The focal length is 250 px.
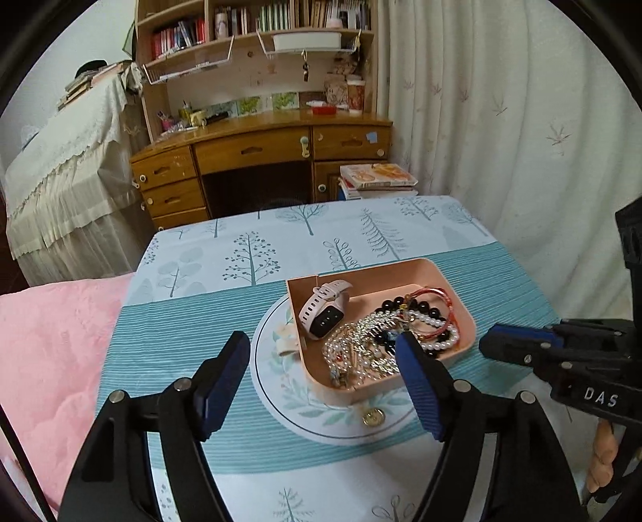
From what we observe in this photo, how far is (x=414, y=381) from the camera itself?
90 millimetres

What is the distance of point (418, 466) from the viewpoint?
15.7 cm

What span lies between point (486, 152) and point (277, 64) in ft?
4.007

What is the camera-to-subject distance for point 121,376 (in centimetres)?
21.6

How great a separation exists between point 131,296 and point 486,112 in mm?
844

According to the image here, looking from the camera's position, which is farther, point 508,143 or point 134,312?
point 508,143

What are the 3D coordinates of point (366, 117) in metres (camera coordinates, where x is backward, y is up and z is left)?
(-0.926, 0.687, -0.206)

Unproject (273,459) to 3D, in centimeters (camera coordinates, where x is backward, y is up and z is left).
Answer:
(-17.1, -16.6, 4.1)

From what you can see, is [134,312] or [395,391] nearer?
[395,391]

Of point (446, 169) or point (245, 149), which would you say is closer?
point (446, 169)

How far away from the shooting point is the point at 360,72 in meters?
1.019

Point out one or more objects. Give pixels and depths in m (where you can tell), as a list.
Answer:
- pale patterned curtain (502, 104)
- pink quilted bedspread (51, 353)
- wooden desk (261, 148): 0.898 m
- lace-edged cover (68, 168)

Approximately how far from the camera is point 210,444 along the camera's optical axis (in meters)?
0.177

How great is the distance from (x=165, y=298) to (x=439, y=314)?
36.8 cm

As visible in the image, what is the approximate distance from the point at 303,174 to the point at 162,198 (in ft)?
2.352

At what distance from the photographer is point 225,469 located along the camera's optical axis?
0.160 metres

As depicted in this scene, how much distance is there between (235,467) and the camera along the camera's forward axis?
16.2cm

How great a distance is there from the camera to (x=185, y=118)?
103.8 cm
